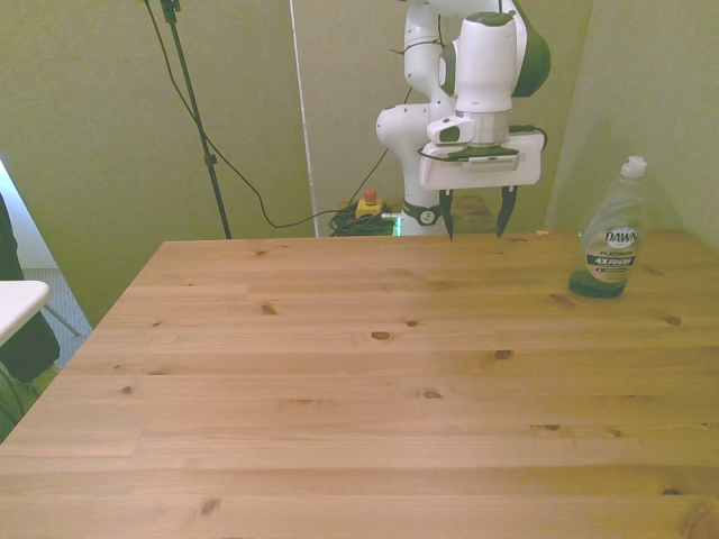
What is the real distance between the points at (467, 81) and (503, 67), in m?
0.052
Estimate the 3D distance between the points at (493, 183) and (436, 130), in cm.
13.3
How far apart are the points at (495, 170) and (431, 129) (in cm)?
12.5
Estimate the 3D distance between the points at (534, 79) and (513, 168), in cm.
14.7
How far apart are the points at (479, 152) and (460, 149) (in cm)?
3.1
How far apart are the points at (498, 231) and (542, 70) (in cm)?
27.1
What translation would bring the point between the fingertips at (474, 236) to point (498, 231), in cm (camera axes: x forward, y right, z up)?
-0.9, 4.0, 0.7
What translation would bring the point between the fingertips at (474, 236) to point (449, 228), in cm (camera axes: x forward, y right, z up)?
-1.9, -4.9, 1.3
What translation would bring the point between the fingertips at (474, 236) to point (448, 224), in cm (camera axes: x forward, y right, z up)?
-2.4, -5.2, 2.0
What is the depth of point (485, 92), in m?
0.642
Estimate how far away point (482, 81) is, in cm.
63.3
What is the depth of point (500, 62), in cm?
62.0
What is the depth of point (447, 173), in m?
0.723
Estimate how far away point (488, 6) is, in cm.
78.7
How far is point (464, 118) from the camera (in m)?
0.673
